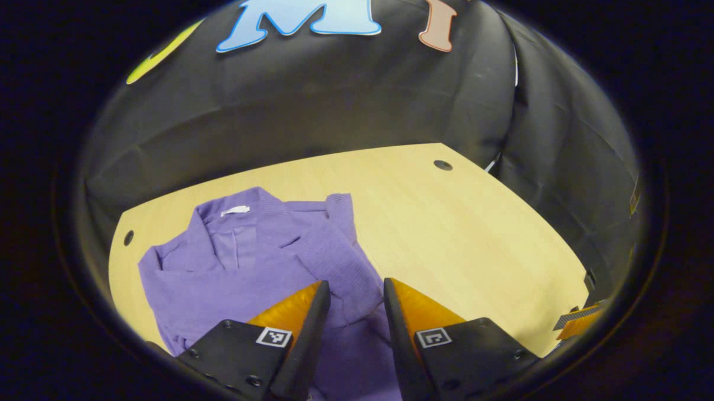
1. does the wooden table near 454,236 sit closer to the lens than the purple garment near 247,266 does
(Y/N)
N
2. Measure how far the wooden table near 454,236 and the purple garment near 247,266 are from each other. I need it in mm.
323 mm
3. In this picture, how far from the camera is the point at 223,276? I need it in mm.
185 mm
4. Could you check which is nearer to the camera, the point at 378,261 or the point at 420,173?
The point at 378,261
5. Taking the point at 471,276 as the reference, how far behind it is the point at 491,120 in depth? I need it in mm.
341 mm
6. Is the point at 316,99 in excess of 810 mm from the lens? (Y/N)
N
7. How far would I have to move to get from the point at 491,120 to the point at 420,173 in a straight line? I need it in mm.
495 mm
